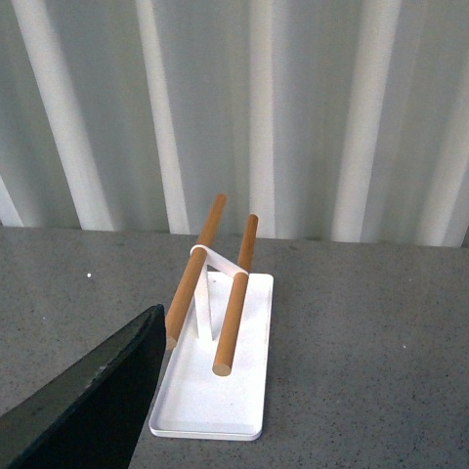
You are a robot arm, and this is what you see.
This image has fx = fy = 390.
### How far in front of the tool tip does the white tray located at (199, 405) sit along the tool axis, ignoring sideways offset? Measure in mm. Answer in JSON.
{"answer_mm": 183}

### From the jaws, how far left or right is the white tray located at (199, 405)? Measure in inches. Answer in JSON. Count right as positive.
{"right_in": -4}

